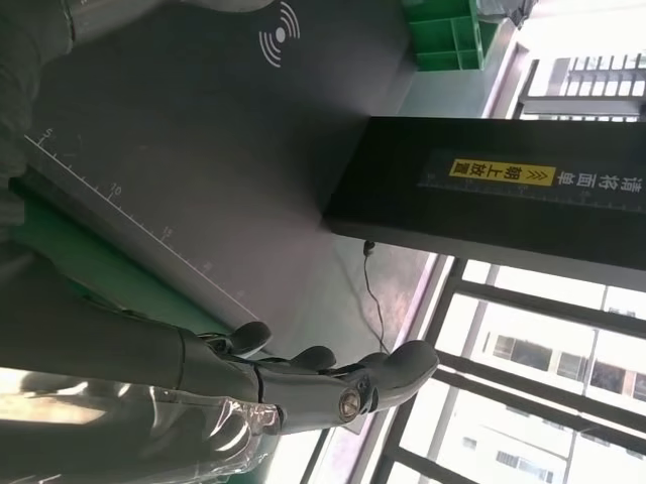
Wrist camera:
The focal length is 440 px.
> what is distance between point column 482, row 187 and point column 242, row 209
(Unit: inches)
8.1 in
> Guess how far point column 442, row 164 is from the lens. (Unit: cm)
40.9 cm
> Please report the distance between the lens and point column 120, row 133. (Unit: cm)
25.3 cm
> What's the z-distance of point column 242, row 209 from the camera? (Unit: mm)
348 mm
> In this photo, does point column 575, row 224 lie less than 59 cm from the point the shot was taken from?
Yes
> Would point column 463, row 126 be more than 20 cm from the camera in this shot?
Yes
